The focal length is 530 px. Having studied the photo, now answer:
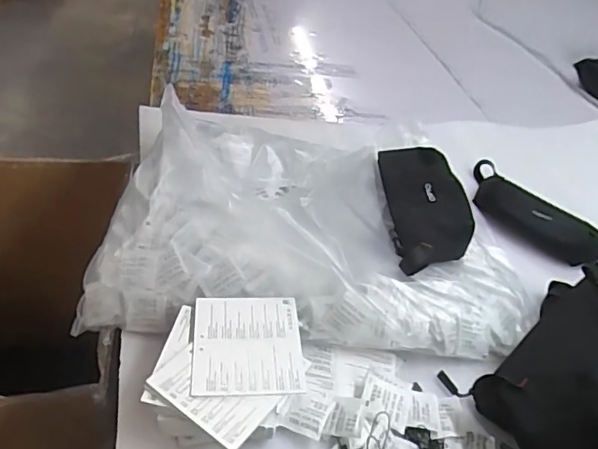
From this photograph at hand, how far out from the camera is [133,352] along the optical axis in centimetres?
48.6

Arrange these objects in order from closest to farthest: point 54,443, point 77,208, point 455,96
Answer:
point 54,443
point 77,208
point 455,96

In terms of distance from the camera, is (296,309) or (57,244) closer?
(296,309)

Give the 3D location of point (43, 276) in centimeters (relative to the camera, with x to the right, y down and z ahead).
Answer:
(-47.7, 9.6, 99.6)

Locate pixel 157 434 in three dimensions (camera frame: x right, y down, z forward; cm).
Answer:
(-11.3, 16.8, 42.7)

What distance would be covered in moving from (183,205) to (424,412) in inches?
11.83

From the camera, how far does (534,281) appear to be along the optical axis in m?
0.618

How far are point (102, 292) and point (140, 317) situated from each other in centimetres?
4.5

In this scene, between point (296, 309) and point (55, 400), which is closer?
point (296, 309)

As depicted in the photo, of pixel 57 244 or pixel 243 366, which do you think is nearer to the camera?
pixel 243 366

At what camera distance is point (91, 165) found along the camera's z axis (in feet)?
3.175

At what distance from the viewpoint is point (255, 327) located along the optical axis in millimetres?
463

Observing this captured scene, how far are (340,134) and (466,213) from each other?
0.345 m

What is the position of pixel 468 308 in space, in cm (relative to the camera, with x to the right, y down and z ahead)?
(17.0, 8.4, 53.5)

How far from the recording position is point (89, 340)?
1.069 meters

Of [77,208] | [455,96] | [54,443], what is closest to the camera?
[54,443]

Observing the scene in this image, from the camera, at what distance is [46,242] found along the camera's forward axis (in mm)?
971

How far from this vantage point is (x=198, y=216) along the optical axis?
0.528m

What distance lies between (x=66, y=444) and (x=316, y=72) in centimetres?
77.9

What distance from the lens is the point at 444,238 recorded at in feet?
1.880

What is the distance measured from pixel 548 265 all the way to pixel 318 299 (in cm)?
31.8

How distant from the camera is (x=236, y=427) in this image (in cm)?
39.0

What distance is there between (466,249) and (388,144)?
0.193 meters
